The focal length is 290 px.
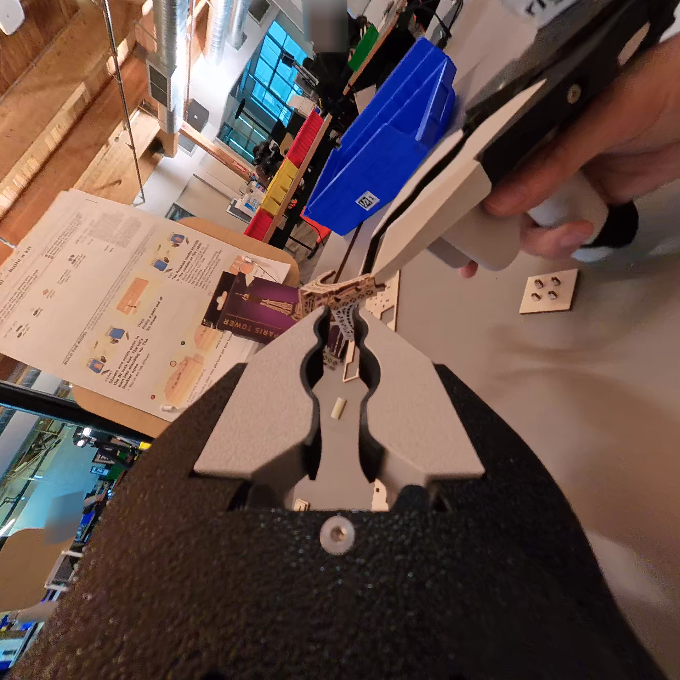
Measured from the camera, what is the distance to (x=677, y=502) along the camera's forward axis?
0.401 ft

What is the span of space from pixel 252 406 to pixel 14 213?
19.756 ft

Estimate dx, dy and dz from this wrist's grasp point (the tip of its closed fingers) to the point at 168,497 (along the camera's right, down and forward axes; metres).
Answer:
(-0.036, 0.047, -0.093)

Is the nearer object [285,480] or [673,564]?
[285,480]

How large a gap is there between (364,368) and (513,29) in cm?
64.1

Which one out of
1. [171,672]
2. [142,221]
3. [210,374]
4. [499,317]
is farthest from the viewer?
[142,221]

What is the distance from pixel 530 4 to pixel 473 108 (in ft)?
0.16

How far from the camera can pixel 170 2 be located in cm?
326.9

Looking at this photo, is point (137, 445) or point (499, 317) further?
point (137, 445)

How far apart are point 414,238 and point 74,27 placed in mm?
5700

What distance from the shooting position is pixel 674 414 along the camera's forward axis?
0.439ft

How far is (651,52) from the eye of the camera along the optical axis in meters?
0.12

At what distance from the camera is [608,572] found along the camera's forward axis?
0.13 metres

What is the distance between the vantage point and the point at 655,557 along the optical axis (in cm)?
12.0

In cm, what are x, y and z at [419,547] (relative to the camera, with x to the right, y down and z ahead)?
(1.4, 3.5, 4.9)

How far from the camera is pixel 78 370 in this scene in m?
0.41

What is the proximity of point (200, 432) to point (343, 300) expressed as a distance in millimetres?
95

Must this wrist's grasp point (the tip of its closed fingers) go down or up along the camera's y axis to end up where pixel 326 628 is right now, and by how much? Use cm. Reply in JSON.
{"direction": "down", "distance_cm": 5.5}

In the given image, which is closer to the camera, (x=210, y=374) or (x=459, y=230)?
(x=459, y=230)

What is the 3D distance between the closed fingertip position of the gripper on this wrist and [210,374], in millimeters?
333

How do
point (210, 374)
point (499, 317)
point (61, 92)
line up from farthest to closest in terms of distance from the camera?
point (61, 92), point (210, 374), point (499, 317)

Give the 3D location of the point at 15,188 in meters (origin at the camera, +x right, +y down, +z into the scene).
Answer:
(-4.215, -1.961, 3.705)

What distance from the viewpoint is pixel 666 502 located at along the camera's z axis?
12.5 cm

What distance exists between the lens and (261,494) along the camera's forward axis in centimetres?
6.0

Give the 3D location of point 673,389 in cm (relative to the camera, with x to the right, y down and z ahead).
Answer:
(16.1, 2.4, 13.8)

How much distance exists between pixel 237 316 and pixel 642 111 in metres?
0.41

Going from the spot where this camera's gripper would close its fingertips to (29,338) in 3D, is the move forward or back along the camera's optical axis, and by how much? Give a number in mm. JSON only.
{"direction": "forward", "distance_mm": 268}
